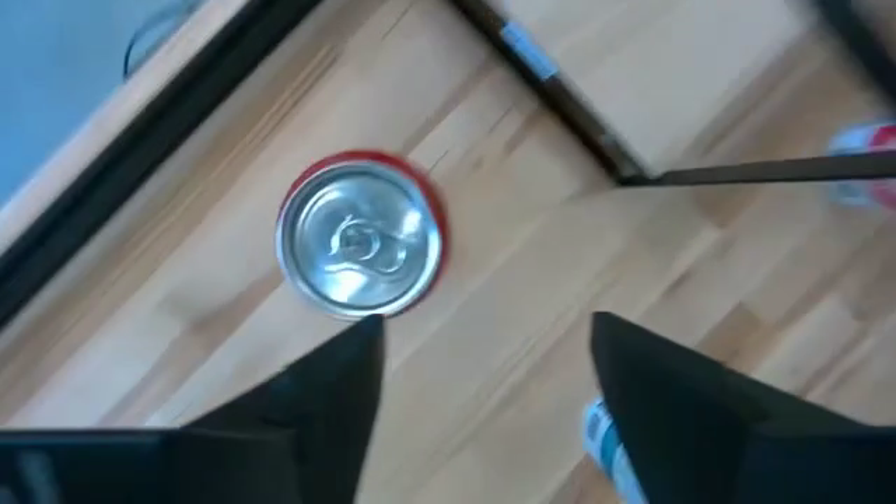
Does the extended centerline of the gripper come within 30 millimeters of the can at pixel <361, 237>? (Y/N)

N

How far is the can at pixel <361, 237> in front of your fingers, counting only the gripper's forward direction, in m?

0.049

